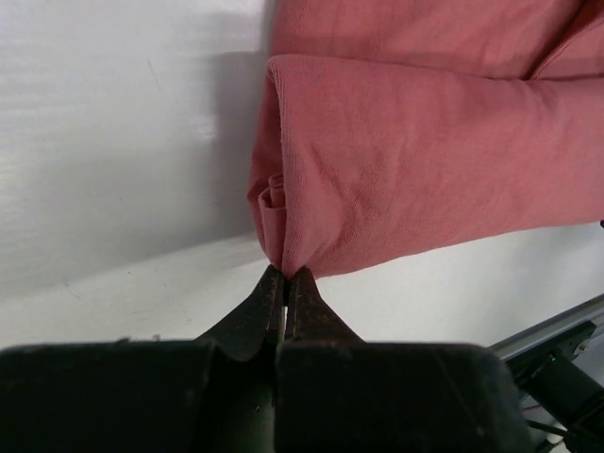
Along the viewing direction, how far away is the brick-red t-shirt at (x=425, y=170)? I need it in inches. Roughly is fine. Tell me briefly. The brick-red t-shirt at (x=425, y=170) appears at a camera distance of 6 in.
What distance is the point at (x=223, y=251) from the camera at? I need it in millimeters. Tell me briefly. The estimated depth of the point at (x=223, y=251) from the camera is 167 mm.
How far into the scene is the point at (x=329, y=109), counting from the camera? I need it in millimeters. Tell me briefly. Looking through the camera, the point at (x=329, y=109) is about 128 mm away.
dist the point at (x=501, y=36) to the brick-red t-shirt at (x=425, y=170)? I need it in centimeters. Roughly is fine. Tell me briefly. The point at (x=501, y=36) and the brick-red t-shirt at (x=425, y=170) sit about 8 cm from each other.
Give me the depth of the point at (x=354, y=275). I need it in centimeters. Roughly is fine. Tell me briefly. Looking through the camera, the point at (x=354, y=275) is about 22 cm away.
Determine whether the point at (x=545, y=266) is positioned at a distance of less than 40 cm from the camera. yep
